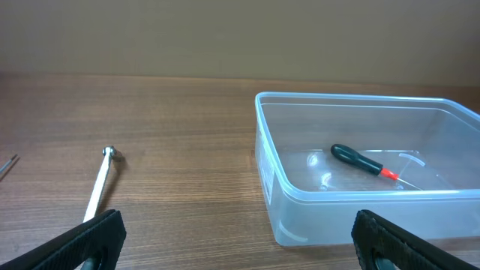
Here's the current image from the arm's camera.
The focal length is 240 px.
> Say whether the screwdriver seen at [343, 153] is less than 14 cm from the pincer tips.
Nope.
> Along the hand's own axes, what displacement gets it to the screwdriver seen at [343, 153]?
15.8 cm to the right, then 11.6 cm down, then 25.2 cm forward.
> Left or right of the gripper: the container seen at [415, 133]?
Right.
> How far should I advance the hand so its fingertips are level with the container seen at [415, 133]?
28.4 cm.
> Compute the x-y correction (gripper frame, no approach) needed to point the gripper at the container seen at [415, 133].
28.5 cm to the right, then 9.8 cm down.
